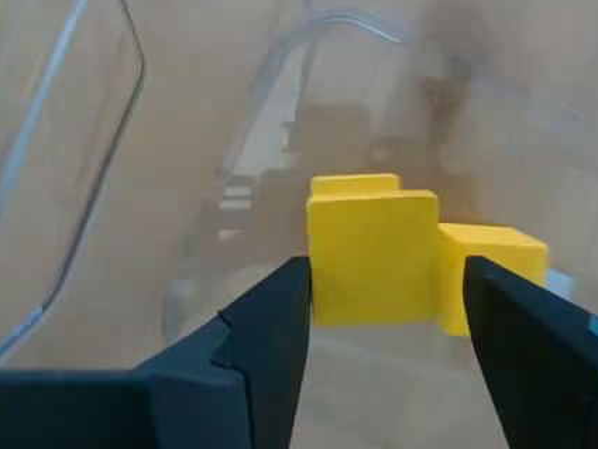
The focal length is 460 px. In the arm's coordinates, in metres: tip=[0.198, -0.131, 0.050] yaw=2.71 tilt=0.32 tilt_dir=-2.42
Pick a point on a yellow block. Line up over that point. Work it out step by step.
Yellow block: pixel (370, 259)
Spot straight below the gripper: (373, 269)
Offset right in the image ≈ -0.001 m
Offset up in the image ≈ 0.003 m
Image right, in the arm's axes = (cos(yaw), sin(yaw)) = (cos(2.71), sin(2.71)) = (-0.908, 0.418)
Image up, in the arm's axes = (-sin(yaw), cos(yaw)) = (-0.418, -0.908)
Move = offset right × image right + offset up × image up = -0.001 × (-0.908, 0.418) + 0.003 × (-0.418, -0.908) = (0.000, -0.003) m
Target = tip + move = (0.198, -0.131) + (0.000, -0.003) = (0.198, -0.134) m
Length of the move = √(0.000² + (-0.003)²) = 0.003 m
Lined up already (within 0.02 m)? 0.003 < 0.02, so yes
